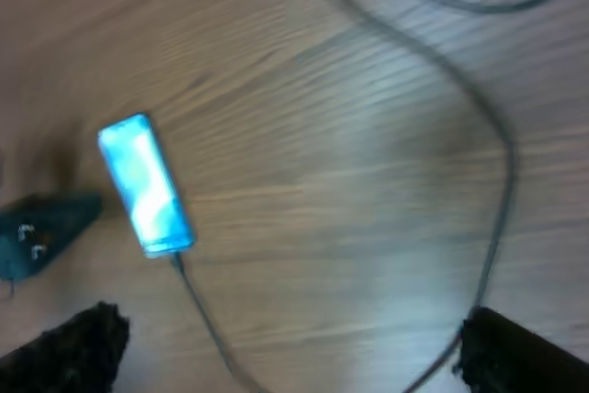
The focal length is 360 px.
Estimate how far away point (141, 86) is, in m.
0.385
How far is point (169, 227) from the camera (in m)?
0.414
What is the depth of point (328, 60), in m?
0.312
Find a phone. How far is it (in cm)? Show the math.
Location: (145, 201)
Endpoints: (120, 121), (173, 252)
Apparent size = √((173 - 120)² + (252 - 121)²) = 141 px
Actual size ≈ 15.9 cm
Depth = focal length × actual size / apparent size = 360 × 15.9 / 141 = 40.6 cm
